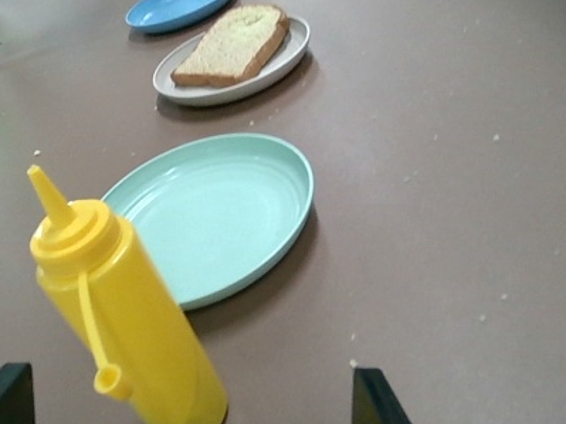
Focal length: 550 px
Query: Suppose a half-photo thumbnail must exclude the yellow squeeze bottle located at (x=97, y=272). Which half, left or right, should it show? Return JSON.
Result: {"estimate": "right"}
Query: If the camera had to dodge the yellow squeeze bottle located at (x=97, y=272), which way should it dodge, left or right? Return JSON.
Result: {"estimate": "right"}
